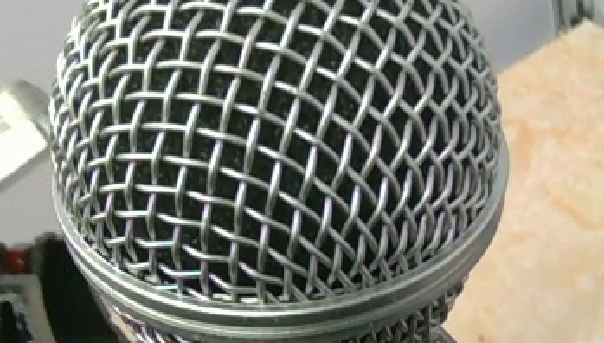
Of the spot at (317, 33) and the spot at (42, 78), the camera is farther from the spot at (42, 78).
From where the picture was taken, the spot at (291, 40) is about 7.3 cm away.
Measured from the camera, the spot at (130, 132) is 7.4 cm away.
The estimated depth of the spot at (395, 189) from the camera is 7.4 cm.
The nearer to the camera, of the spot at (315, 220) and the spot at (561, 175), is the spot at (315, 220).
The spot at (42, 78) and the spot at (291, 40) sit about 57.7 cm from each other.
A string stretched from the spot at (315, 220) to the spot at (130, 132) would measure 2.0 cm.
